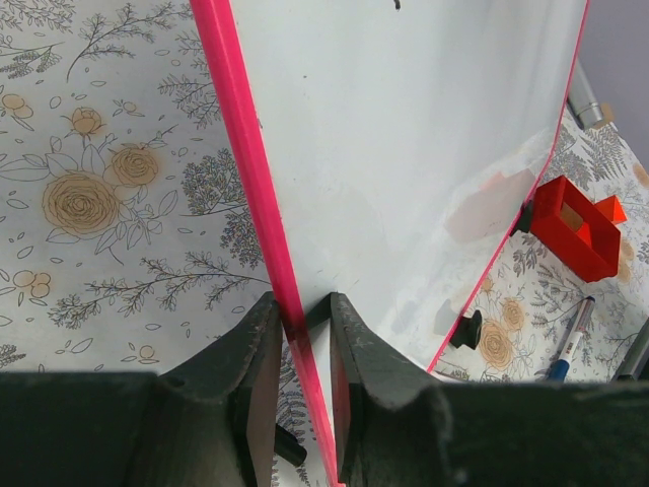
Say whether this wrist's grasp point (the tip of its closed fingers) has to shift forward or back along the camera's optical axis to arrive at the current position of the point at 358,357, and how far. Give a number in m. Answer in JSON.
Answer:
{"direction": "back", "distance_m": 0.061}

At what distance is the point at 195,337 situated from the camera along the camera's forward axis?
24.8cm

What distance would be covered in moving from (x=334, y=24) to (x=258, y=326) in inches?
3.04

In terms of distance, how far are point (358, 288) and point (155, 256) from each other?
144mm

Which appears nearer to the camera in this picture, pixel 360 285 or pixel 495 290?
pixel 360 285

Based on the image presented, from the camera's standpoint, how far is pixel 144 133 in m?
0.279

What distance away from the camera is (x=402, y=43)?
5.48 inches

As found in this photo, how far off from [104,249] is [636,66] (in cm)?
75.5

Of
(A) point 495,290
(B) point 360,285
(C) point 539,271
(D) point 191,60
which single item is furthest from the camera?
(C) point 539,271

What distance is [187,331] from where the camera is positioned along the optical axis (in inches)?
9.74

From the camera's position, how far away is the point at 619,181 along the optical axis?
605mm

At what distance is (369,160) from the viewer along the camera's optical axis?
0.469 feet

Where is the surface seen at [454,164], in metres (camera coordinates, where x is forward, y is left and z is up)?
(0.217, -0.064, 0.039)

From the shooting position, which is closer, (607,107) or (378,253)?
(378,253)

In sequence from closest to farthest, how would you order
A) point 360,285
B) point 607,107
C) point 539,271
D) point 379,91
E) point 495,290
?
point 379,91
point 360,285
point 495,290
point 539,271
point 607,107

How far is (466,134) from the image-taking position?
8.57 inches

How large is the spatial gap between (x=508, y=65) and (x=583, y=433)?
253 mm

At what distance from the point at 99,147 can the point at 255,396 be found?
0.809 ft

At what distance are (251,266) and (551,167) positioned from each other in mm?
412

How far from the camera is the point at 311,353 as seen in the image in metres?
0.144

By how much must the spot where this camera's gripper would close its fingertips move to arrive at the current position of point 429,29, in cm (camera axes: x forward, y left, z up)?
(0.2, -4.3, 9.4)

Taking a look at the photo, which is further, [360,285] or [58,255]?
[58,255]

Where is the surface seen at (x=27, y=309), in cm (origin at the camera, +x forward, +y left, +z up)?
(21.2, 14.9, -3.3)

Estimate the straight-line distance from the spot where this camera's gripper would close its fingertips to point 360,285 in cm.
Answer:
2.7

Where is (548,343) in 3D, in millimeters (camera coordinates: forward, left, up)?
(403, -205, -92)

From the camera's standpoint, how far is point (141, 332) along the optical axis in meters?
0.235

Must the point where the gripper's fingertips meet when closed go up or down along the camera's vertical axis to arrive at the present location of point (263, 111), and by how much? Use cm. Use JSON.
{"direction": "up", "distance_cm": 4.9}
